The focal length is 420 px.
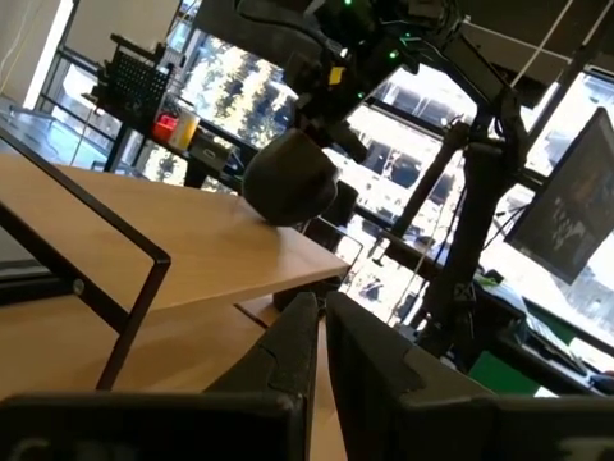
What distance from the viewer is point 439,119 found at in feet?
10.122

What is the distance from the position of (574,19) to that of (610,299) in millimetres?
1849

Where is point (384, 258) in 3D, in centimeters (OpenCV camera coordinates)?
(24.0, 8.6, 131.5)

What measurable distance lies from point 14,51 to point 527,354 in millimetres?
4191

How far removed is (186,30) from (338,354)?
392.3 centimetres

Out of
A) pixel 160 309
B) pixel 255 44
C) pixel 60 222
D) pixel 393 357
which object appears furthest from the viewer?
pixel 255 44

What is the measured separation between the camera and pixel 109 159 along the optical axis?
9.361 feet

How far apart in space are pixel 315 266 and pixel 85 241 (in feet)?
0.865

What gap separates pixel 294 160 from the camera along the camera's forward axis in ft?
1.629

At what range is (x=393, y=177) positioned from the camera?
3.203m

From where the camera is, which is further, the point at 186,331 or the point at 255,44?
the point at 255,44

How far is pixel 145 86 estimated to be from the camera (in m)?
2.200

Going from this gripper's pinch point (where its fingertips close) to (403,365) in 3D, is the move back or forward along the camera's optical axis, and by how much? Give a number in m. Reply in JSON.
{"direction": "back", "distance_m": 0.043}

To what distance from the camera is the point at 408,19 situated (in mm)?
498

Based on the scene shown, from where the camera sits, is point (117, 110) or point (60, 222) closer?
point (60, 222)

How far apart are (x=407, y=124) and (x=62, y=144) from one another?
9.015ft

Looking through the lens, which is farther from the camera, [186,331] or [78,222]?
[186,331]

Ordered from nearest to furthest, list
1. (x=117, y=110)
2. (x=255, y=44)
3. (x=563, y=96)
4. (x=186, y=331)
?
(x=186, y=331)
(x=117, y=110)
(x=563, y=96)
(x=255, y=44)

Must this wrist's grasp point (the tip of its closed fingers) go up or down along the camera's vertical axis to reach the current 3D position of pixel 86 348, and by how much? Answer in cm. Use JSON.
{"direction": "down", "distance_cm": 8.9}

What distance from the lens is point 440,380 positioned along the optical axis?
0.062 m

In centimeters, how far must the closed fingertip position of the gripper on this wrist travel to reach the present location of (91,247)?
17.4

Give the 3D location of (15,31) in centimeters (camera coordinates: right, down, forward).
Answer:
(-243.2, -166.6, 328.8)

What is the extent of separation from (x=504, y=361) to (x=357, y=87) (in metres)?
0.960

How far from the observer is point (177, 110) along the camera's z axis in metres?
2.263

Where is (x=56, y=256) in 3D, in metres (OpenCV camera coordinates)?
(-0.129, 0.013, 0.204)

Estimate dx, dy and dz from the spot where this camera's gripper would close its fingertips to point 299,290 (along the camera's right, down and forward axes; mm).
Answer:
(-15, 74, 546)

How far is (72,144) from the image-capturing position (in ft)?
10.969
